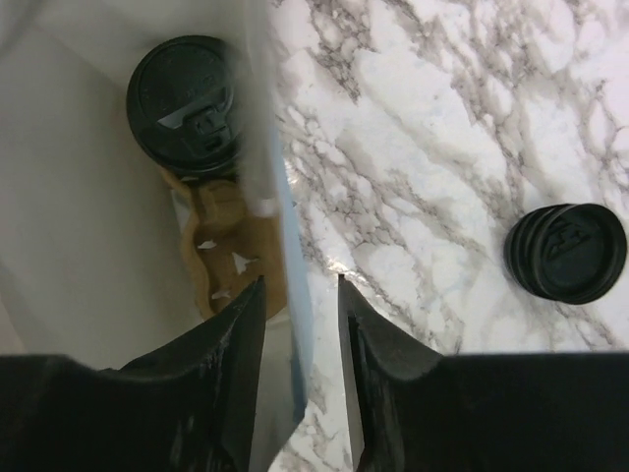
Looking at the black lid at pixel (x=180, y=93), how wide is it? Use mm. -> The black lid at pixel (x=180, y=93): about 65 mm.
